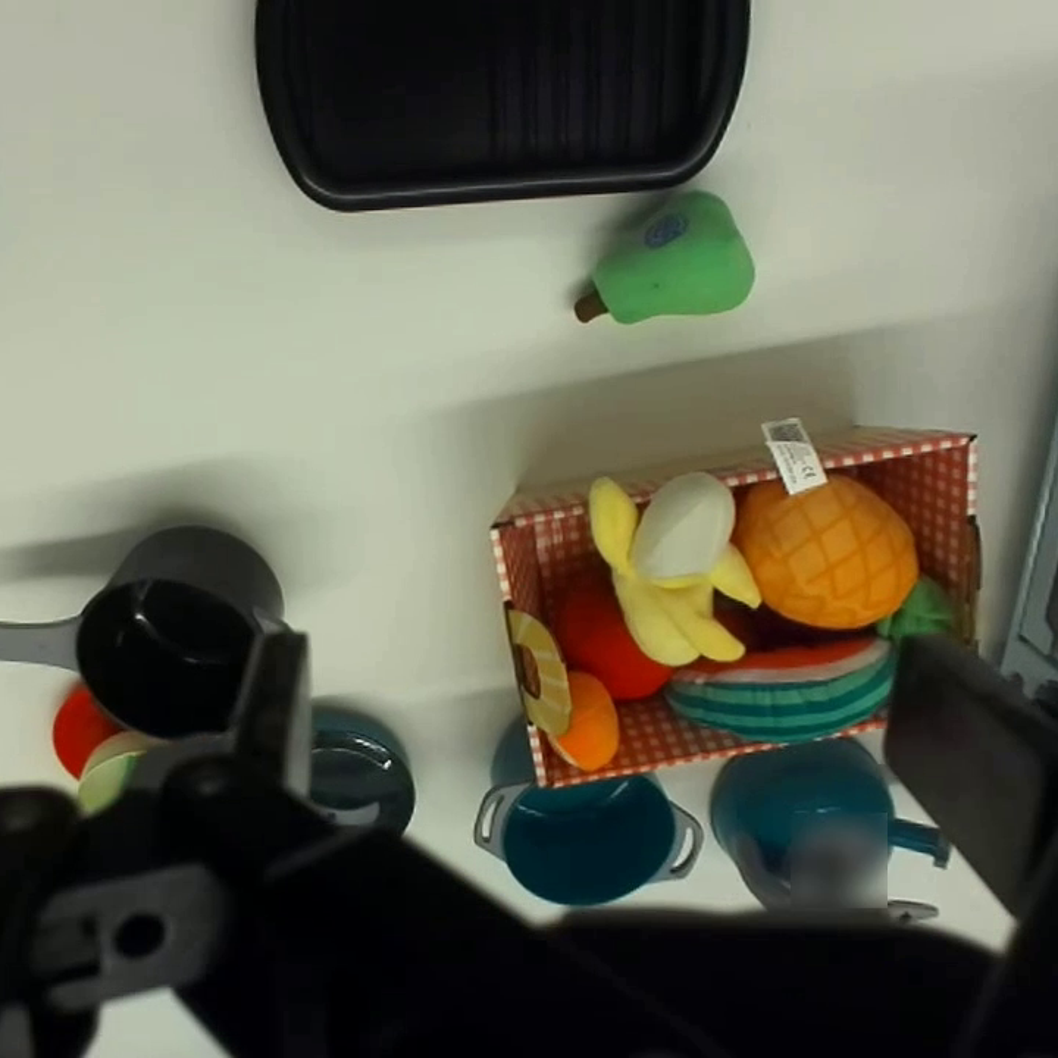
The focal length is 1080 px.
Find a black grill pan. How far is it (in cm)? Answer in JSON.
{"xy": [492, 96], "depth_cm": 58.4}
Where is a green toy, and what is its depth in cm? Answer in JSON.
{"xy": [684, 260], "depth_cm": 58.2}
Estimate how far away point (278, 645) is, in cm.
15.0
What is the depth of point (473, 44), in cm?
57.5
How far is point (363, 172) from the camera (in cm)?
59.3
